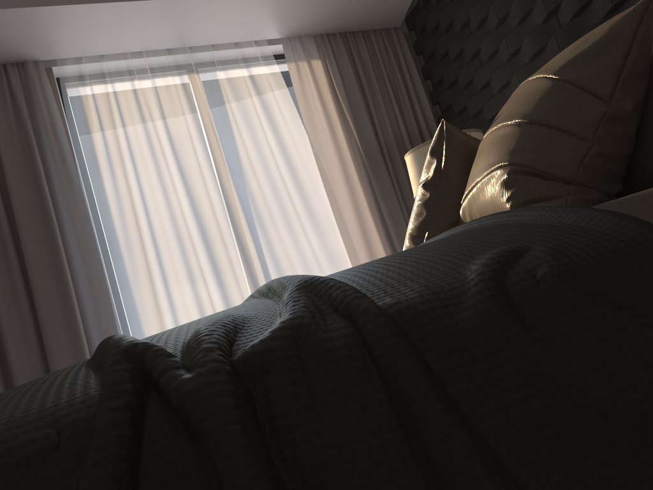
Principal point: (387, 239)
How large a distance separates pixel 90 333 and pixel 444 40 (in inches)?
111

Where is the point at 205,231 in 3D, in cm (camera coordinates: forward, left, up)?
(350, 114, 5)

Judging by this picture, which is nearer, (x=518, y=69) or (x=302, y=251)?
(x=518, y=69)

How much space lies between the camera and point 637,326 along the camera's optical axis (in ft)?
1.28

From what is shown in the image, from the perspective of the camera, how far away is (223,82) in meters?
3.80

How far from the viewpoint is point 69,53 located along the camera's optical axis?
336 cm

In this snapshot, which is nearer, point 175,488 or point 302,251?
point 175,488

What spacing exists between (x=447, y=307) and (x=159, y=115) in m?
3.65

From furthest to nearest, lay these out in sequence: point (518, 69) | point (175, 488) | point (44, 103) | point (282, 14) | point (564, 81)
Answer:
point (282, 14) > point (44, 103) > point (518, 69) > point (564, 81) > point (175, 488)

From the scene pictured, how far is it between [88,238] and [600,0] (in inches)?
115

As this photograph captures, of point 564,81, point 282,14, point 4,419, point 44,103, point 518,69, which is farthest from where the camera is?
point 282,14

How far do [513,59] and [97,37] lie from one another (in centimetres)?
240

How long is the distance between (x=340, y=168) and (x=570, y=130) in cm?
286

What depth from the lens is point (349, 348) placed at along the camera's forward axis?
1.24ft

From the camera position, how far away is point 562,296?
0.41 metres

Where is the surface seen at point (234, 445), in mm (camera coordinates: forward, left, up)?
(305, 84, -112)

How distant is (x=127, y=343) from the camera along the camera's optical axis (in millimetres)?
382

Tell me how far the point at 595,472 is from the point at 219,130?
3705 millimetres

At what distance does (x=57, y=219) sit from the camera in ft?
10.6

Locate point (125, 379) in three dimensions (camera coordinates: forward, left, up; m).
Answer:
(0.35, 0.17, -0.09)

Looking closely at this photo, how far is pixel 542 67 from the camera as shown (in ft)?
4.30

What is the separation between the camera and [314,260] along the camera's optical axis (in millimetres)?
3740
